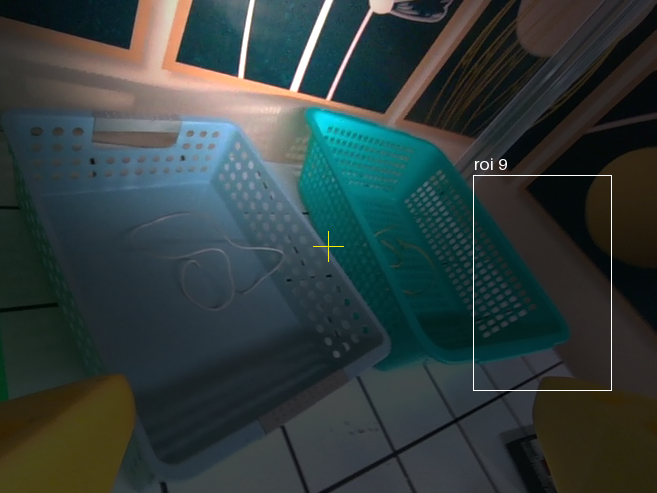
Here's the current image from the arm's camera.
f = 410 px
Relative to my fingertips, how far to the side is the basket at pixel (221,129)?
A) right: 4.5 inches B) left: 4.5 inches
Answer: B
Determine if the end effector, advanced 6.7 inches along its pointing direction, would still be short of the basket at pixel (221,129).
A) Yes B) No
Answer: A
